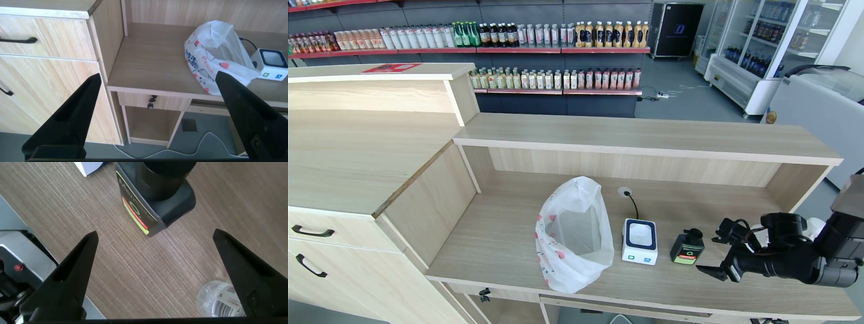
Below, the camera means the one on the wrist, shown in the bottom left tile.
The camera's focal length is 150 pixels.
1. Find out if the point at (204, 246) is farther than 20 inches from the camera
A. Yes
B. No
B
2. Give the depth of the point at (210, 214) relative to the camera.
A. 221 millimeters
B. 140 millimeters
A
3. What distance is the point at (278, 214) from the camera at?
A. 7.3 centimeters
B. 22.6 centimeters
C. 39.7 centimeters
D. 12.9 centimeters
B
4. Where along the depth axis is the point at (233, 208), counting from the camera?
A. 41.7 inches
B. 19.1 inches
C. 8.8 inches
C
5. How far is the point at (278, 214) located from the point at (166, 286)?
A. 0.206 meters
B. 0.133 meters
A
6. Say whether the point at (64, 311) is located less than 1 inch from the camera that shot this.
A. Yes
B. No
B
